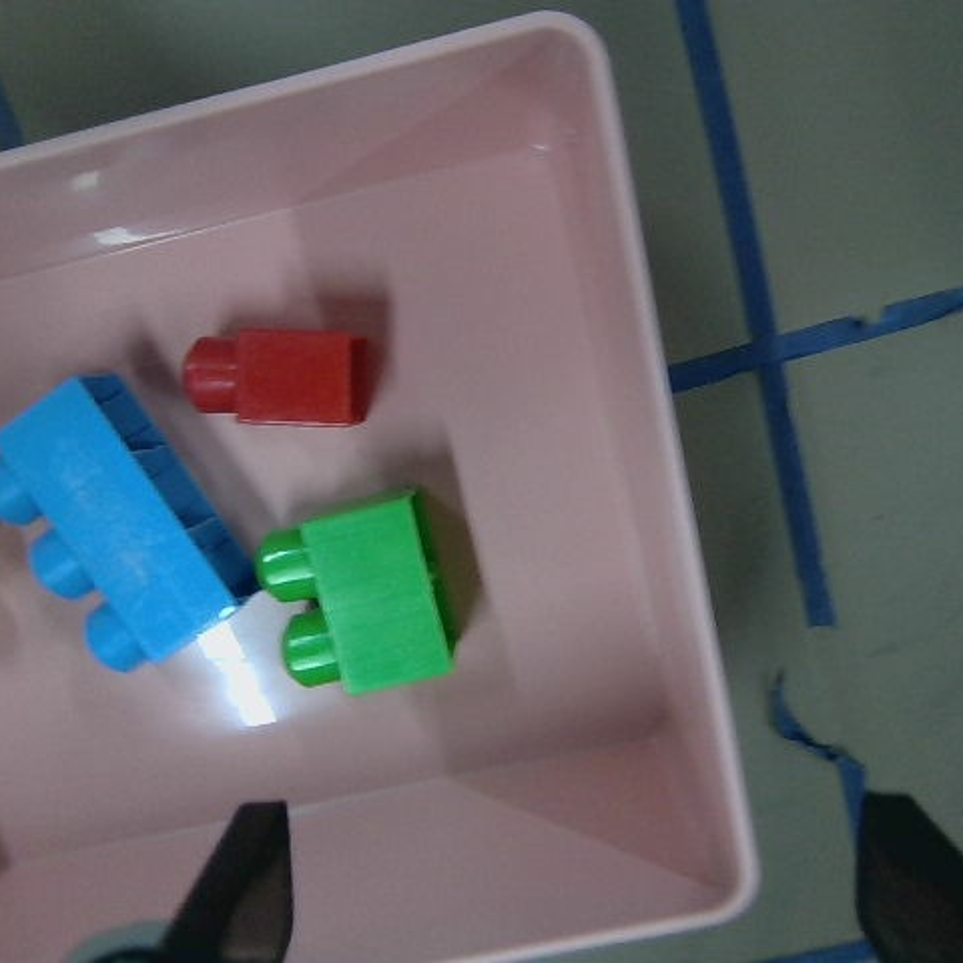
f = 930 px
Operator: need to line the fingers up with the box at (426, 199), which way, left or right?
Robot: I'd say left.
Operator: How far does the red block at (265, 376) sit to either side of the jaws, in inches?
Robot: Estimate: 3.5 in to the left.
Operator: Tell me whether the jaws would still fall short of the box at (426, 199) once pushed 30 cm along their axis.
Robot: No.
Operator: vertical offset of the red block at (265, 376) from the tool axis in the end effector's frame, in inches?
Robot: The gripper should go 3.0 in up.
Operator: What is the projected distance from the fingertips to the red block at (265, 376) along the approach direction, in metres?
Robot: 0.158 m in the pointing direction.
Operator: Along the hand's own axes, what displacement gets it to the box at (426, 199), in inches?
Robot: Shift 1.5 in to the left, 5.4 in up and 7.2 in forward.
